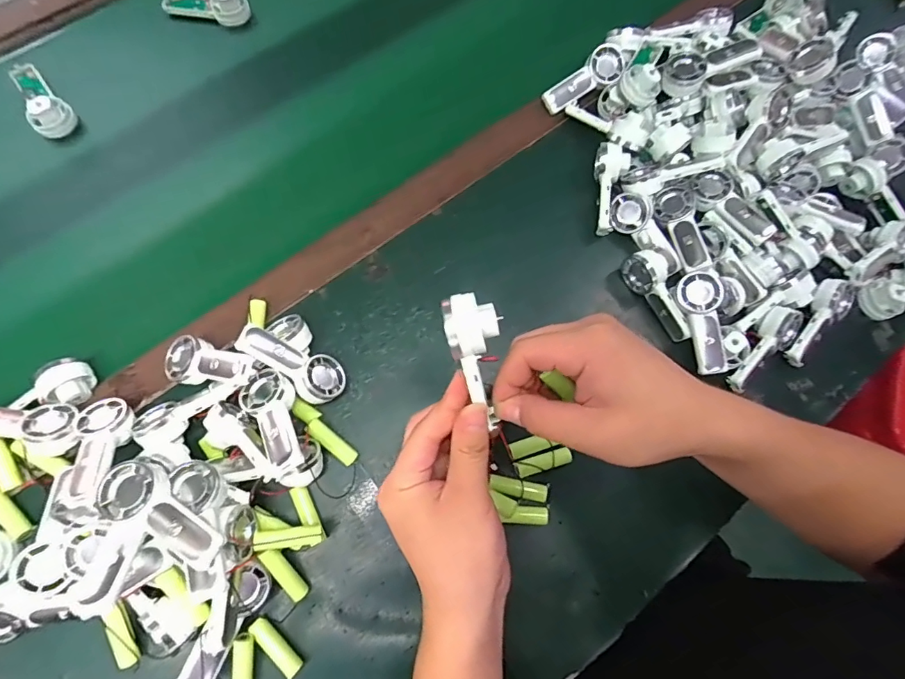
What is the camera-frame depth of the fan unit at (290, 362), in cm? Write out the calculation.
Edge pixels: (247, 325), (340, 395)
True size across the line of sight ≈ 9.8 cm
Size in pixels = sqrt((340 - 247)^2 + (395 - 325)^2) = 116 px
Focal length ≈ 490 px
Distance = focal length * true size / size in pixels = 490 * 9.8 / 116 = 41.4 cm
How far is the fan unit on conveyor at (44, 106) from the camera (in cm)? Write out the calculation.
Edge pixels: (9, 70), (69, 136)
True size across the line of sight ≈ 9.2 cm
Size in pixels = sqrt((69 - 9)^2 + (136 - 70)^2) = 89 px
Distance = focal length * true size / size in pixels = 490 * 9.2 / 89 = 50.7 cm
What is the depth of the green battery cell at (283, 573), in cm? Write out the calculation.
Edge pixels: (265, 550), (304, 597)
True size across the line of sight ≈ 4.9 cm
Size in pixels = sqrt((304 - 265)^2 + (597 - 550)^2) = 61 px
Distance = focal length * true size / size in pixels = 490 * 4.9 / 61 = 39.4 cm
